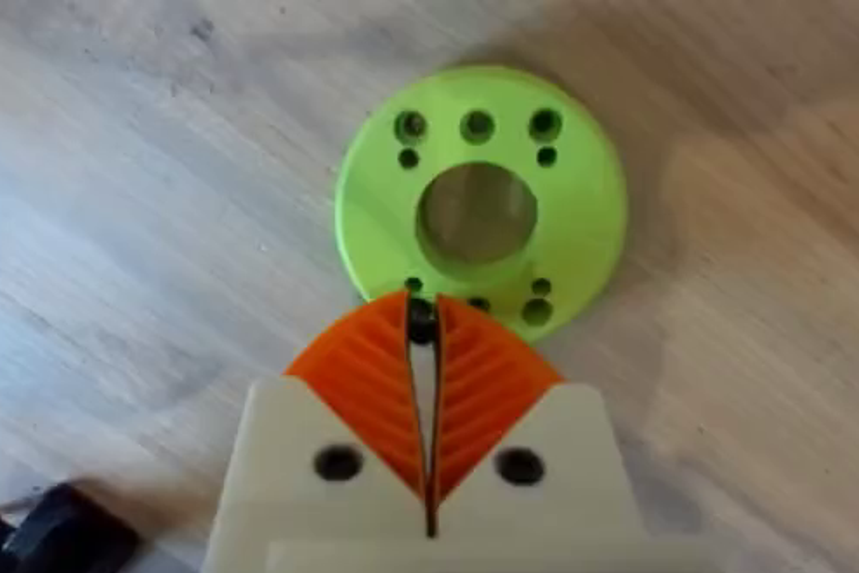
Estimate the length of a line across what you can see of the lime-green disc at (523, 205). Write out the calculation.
True span ≈ 8.9 cm
Edge pixels: (345, 159), (624, 232)
Span in pixels = sqrt((624 - 345)^2 + (232 - 159)^2) = 288 px
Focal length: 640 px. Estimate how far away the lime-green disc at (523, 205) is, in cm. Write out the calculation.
Depth = focal length * true span / span in pixels = 640 * 8.9 / 288 = 19.8 cm
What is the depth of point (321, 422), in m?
0.152
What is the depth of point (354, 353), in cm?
17.5
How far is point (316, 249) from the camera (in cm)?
22.9
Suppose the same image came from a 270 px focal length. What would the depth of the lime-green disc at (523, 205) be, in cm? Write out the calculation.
Depth = focal length * true span / span in pixels = 270 * 8.9 / 288 = 8.3 cm
